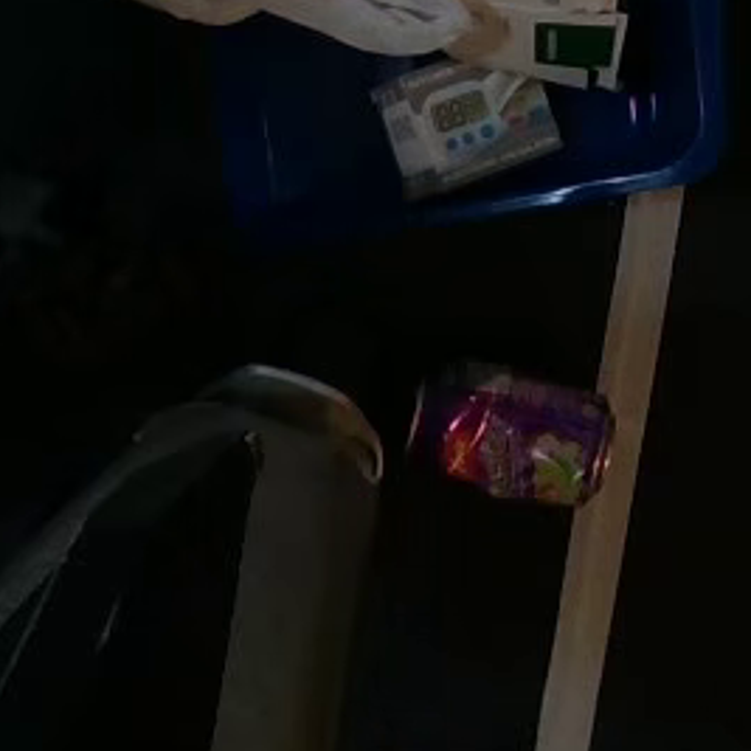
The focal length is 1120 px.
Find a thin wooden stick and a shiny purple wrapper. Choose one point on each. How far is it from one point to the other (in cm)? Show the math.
Thin wooden stick: pixel (589, 555), depth ≈ 63.8 cm
Shiny purple wrapper: pixel (516, 434), depth ≈ 58.4 cm
Offset across the image ≈ 8.9 cm
Depth offset = 63.8 − 58.4 = 5.4 cm
Total distance = √(offset across the image² + depth offset²) = √(8.9² + 5.4²) = 10.4 cm
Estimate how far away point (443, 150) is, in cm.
59.4
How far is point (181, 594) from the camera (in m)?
0.089
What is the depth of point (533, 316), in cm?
63.5
